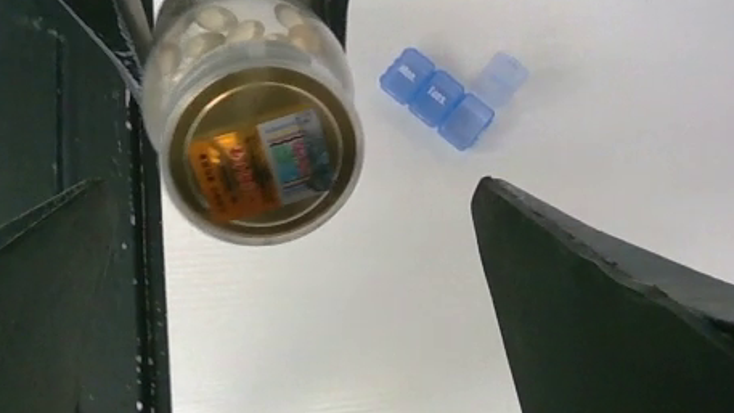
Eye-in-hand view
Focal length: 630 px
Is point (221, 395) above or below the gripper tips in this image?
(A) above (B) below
B
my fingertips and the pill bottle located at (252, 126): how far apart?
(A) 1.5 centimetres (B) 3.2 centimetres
B
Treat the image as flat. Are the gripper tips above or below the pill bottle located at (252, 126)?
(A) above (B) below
B
